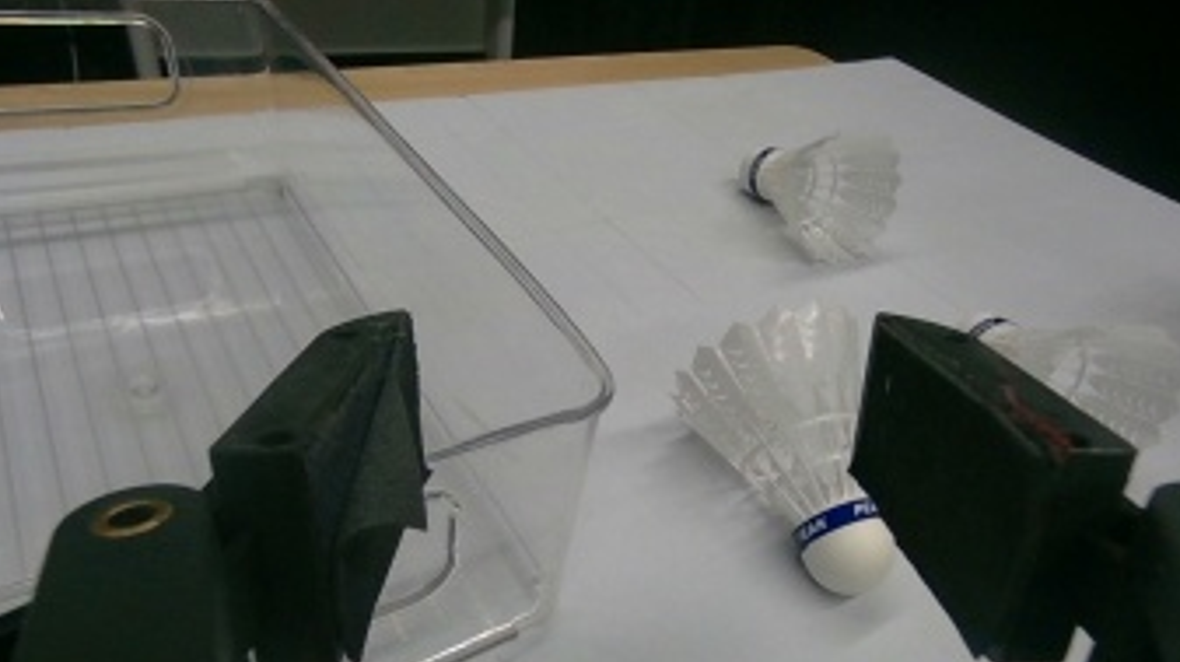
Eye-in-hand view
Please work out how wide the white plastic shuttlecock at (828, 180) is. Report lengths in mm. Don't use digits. Sixty-four millimetres.
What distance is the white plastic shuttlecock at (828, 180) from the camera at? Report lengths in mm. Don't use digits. Three hundred fifty-eight millimetres.
